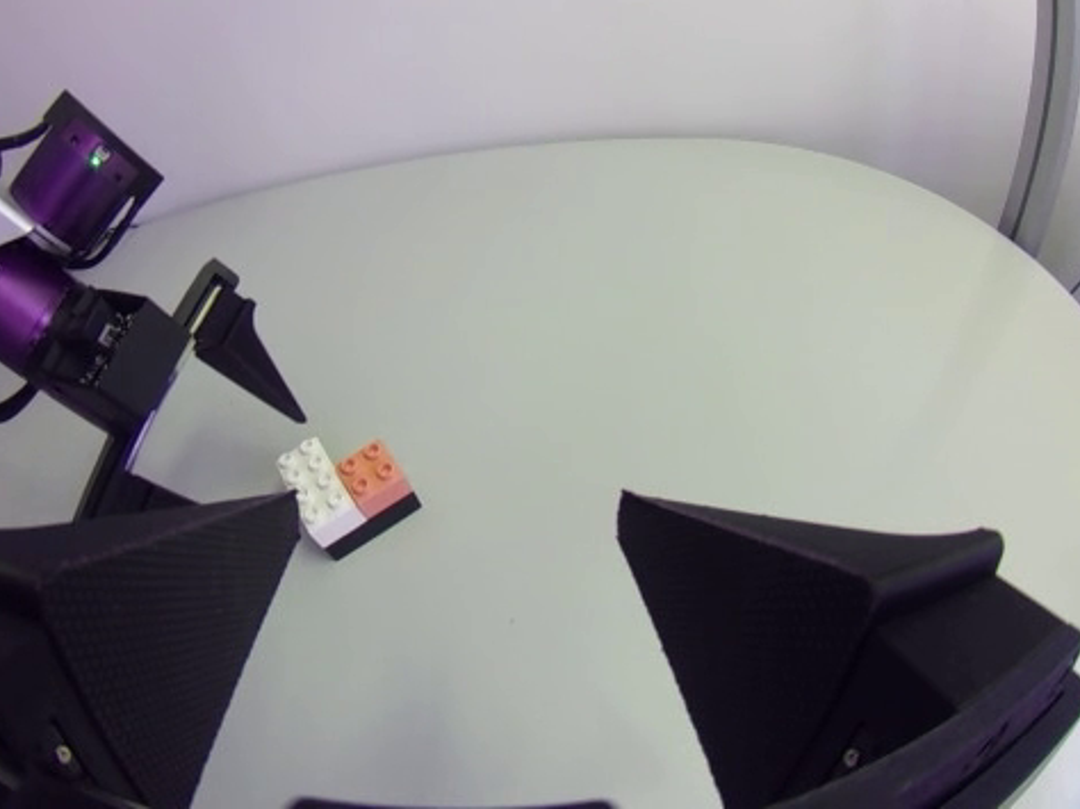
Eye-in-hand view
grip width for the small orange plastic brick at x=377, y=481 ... 3 cm
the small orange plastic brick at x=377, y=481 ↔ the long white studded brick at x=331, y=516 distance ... 3 cm
